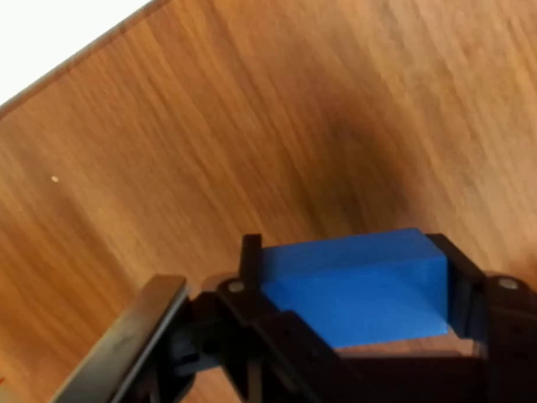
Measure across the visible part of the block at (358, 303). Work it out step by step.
Real size ≈ 3.7 cm
Endpoints: (351, 237), (364, 345)
Apparent size = √((364 - 351)² + (345 - 237)²) = 109 px
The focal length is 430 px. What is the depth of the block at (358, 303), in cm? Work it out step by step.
Distance from the camera = focal length · real size / apparent size = 430 · 3.7 / 109 = 14.6 cm
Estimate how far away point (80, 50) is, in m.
0.17
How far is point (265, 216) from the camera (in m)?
0.19
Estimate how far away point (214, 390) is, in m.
0.22
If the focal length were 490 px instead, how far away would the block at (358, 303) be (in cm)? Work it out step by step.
Distance from the camera = focal length · real size / apparent size = 490 · 3.7 / 109 = 16.6 cm
